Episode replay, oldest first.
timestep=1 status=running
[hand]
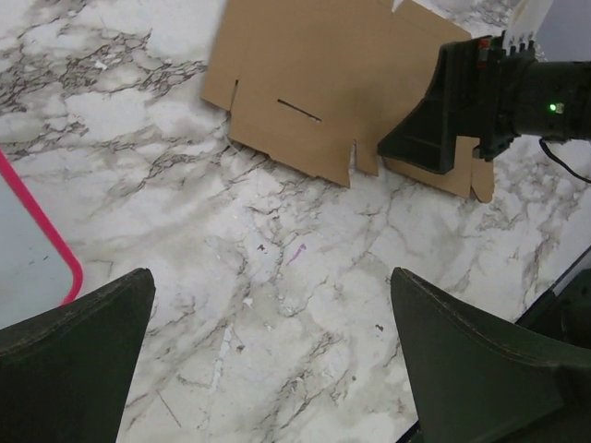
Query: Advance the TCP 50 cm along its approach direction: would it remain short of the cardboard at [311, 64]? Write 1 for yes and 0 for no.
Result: 0
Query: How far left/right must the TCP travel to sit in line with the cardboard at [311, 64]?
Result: 3.1 cm to the right.
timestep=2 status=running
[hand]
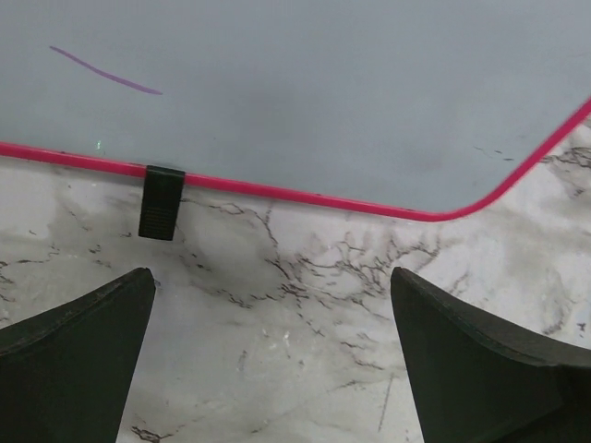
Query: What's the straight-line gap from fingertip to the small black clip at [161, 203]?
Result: 5.2 cm, roughly.
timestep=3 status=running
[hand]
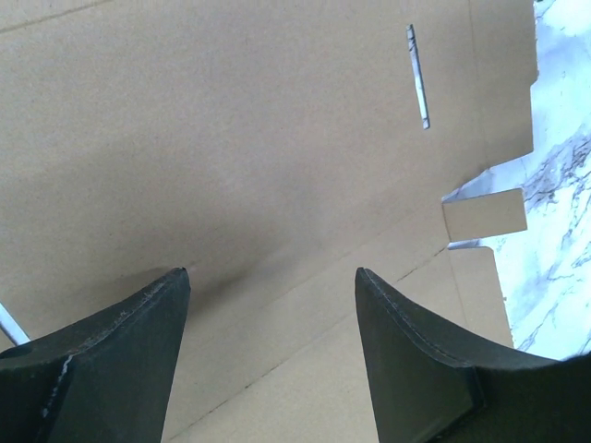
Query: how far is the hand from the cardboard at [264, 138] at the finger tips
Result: roughly 5.6 cm
